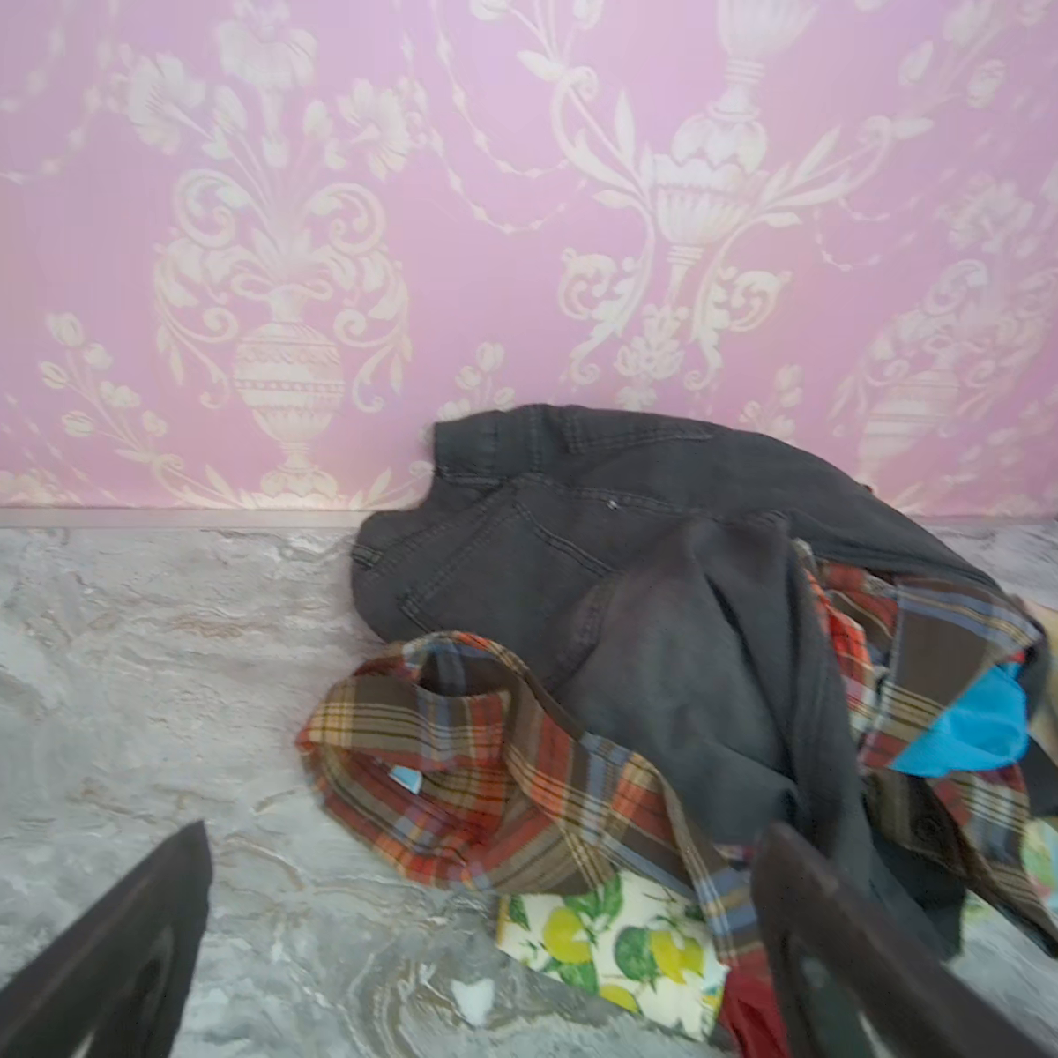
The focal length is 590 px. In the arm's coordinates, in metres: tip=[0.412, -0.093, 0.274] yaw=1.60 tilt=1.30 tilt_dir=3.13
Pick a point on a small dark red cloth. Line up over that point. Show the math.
Small dark red cloth: at (748, 1011)
Going straight down, the gripper lands: below the picture
Gap right in the picture ≈ 0.164 m
Gap up in the picture ≈ 0.024 m
Picture right, in the arm's axes = (cos(yaw), sin(yaw)) = (cos(1.60), sin(1.60)) = (-0.029, 1.000)
Picture up, in the arm's axes = (-sin(yaw), cos(yaw)) = (-1.000, -0.029)
Move = gap right * picture right + gap up * picture up = 0.164 * (-0.029, 1.000) + 0.024 * (-1.000, -0.029) = (-0.029, 0.163) m
Target = tip + move = (0.412, -0.093) + (-0.029, 0.163) = (0.383, 0.070) m
Length of the move = sqrt((-0.029)^2 + 0.163^2) = 0.166 m
Lined up before the move (within 0.02 m)? 0.166 >= 0.02, so no
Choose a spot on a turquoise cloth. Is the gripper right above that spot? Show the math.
Turquoise cloth: at (978, 736)
Going straight down, the gripper lands: below the picture
Gap right in the picture ≈ 0.294 m
Gap up in the picture ≈ 0.123 m
Picture right, in the arm's axes = (cos(yaw), sin(yaw)) = (cos(1.60), sin(1.60)) = (-0.029, 1.000)
Picture up, in the arm's axes = (-sin(yaw), cos(yaw)) = (-1.000, -0.029)
Move = gap right * picture right + gap up * picture up = 0.294 * (-0.029, 1.000) + 0.123 * (-1.000, -0.029) = (-0.132, 0.290) m
Target = tip + move = (0.412, -0.093) + (-0.132, 0.290) = (0.280, 0.197) m
Length of the move = sqrt((-0.132)^2 + 0.290^2) = 0.319 m
Lined up (within 0.02 m)? 0.319 >= 0.02, so no
